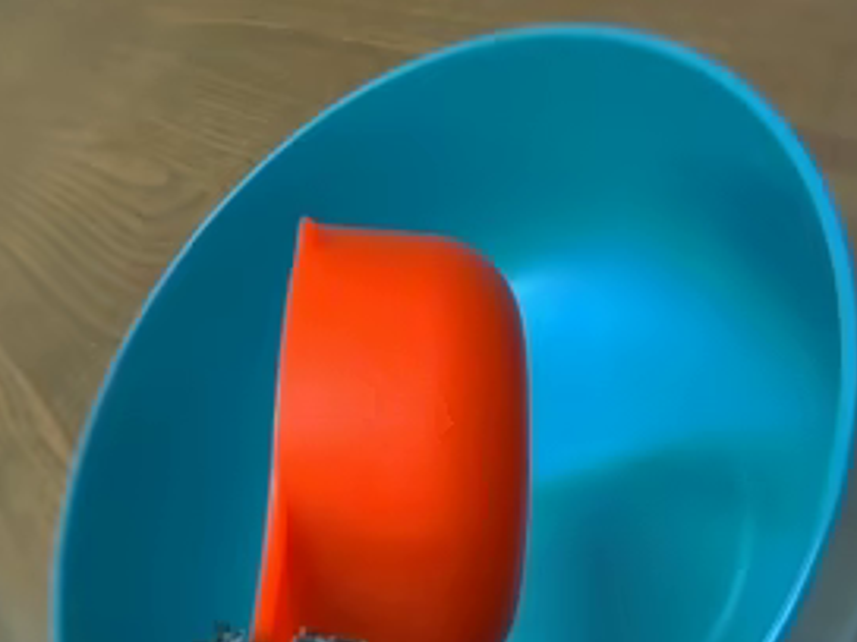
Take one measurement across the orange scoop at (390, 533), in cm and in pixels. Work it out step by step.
Actual size ≈ 2.9 cm
Opposite edges: (269, 521), (520, 547)
Apparent size = √((520 − 269)² + (547 − 521)²) = 252 px
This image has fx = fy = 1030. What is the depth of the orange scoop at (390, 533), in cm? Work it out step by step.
Distance = focal length × actual size / apparent size = 1030 × 2.9 / 252 = 11.9 cm
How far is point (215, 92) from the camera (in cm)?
51.6
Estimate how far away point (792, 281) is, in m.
0.186
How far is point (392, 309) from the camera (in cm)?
11.9
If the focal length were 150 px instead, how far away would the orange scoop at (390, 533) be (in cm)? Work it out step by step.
Distance = focal length × actual size / apparent size = 150 × 2.9 / 252 = 1.7 cm
